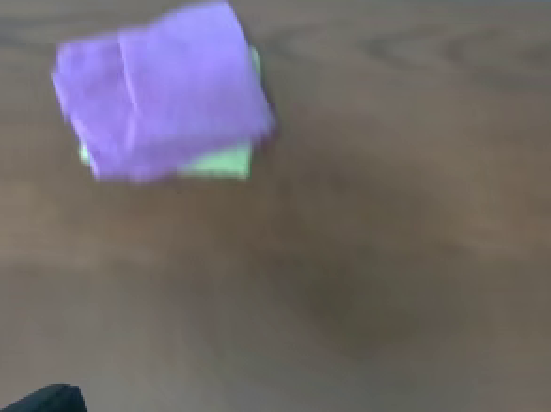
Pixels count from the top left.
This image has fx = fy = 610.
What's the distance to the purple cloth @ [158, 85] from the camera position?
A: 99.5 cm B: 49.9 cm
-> B
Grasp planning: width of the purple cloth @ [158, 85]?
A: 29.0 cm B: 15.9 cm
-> B
